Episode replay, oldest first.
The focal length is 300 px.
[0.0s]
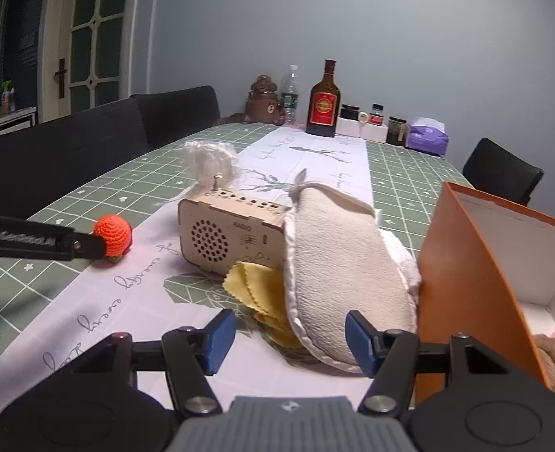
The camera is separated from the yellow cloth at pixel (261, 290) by 239 mm.
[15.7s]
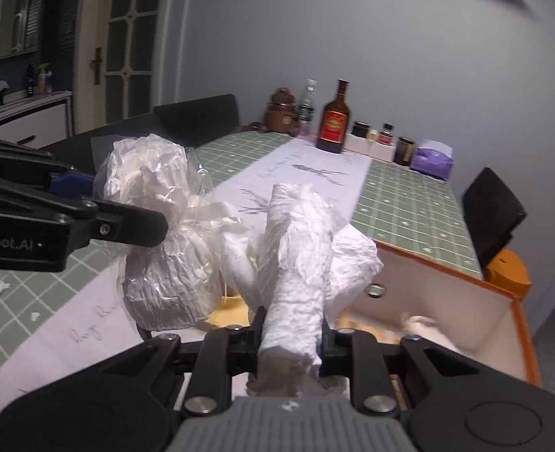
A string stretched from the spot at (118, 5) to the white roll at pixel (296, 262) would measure 2076 mm.
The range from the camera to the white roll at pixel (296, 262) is 118 mm.
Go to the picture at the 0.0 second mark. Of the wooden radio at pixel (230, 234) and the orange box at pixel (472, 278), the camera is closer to the orange box.
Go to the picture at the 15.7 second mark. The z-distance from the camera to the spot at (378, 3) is 874 mm.
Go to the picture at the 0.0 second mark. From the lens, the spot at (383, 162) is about 756 mm away.
